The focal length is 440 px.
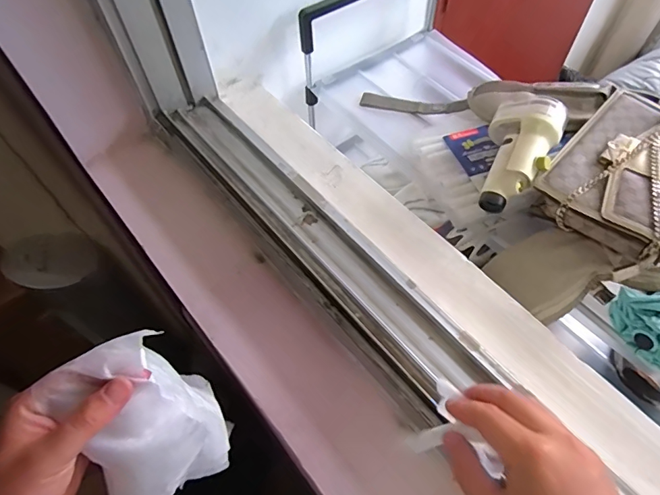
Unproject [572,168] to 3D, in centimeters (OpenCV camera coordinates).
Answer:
(28.2, -9.2, 49.5)

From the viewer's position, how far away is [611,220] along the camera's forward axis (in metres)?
0.45

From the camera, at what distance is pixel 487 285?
0.48m

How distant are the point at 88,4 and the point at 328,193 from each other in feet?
1.15

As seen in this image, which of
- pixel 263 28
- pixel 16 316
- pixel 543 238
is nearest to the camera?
pixel 543 238

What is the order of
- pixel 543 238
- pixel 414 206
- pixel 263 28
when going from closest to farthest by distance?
pixel 543 238 < pixel 263 28 < pixel 414 206

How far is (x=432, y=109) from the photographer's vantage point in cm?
67.7

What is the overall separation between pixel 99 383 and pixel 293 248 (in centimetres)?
22.4

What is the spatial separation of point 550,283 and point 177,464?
0.42 metres

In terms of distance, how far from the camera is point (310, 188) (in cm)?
52.0

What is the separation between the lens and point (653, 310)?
44.3cm

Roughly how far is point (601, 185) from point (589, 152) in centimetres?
5.4

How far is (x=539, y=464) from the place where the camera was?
0.793ft

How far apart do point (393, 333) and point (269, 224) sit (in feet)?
0.59

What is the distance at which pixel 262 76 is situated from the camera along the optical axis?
0.69m

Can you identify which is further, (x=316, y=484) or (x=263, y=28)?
(x=263, y=28)

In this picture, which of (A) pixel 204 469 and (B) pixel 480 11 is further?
(B) pixel 480 11

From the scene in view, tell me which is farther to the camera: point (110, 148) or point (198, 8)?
point (110, 148)

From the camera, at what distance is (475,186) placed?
0.57 m

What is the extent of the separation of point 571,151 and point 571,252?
12.3 centimetres

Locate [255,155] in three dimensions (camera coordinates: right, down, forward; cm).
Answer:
(-9.0, -11.3, 54.7)

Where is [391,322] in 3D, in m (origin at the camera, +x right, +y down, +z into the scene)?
(0.060, 0.071, 0.423)

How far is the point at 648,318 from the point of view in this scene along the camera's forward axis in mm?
445
